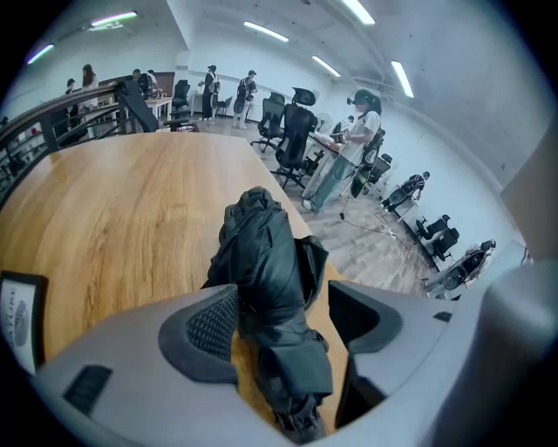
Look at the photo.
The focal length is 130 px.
the surface at x=193, y=157 / the surface at x=213, y=210 distance: 21.4cm
depth to the surface at x=240, y=182: 30.2cm
direct distance the surface at x=240, y=182–the surface at x=197, y=168: 11.8cm
the surface at x=193, y=157 depth: 30.7cm
the surface at x=357, y=234 distance from lens: 175.8cm
far object the surface at x=197, y=168 vs the surface at x=213, y=210: the surface at x=197, y=168
estimated 3D distance, the surface at x=384, y=162 to the surface at x=357, y=234: 268.0cm
